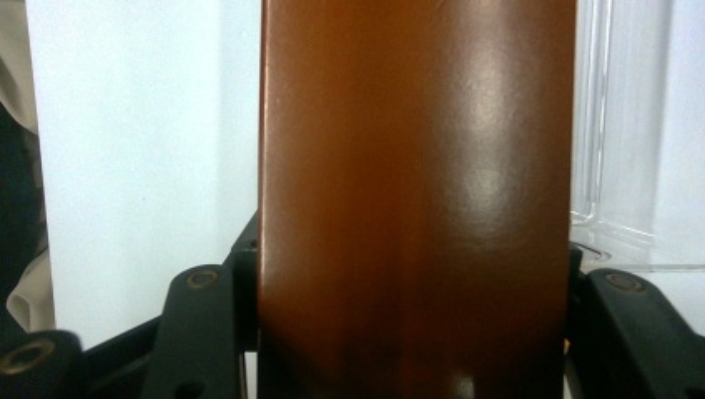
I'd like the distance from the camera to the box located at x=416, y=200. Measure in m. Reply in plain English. Seen from the camera, the box located at x=416, y=200 lies at a depth of 0.068 metres.
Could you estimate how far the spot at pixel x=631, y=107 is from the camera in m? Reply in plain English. From the lens, the spot at pixel x=631, y=107 is about 0.196 metres away.
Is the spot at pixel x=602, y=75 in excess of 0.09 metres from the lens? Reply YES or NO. YES
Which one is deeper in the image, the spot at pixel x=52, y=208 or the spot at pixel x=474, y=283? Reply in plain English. Between the spot at pixel x=52, y=208 and the spot at pixel x=474, y=283, the one that lies farther from the camera is the spot at pixel x=52, y=208.
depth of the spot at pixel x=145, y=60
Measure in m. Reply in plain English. The camera is separated from the spot at pixel x=145, y=60 by 0.202 metres.
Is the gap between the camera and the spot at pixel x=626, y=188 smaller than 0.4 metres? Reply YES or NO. YES
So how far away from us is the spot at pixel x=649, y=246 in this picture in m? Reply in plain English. The distance from the camera to the spot at pixel x=649, y=246 is 0.205 metres.
